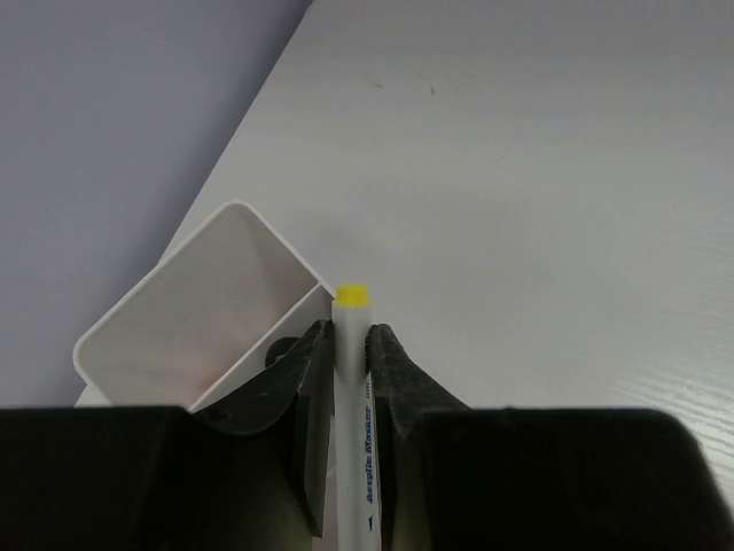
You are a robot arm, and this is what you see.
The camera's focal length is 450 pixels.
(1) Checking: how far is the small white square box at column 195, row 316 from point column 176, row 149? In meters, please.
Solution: about 0.250 m
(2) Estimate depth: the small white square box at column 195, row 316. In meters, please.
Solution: about 0.205 m
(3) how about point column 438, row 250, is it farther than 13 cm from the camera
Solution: yes
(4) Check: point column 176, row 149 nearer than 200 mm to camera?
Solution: no
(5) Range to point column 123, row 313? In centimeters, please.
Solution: about 18.1 cm
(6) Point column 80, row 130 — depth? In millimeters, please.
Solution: about 326 mm
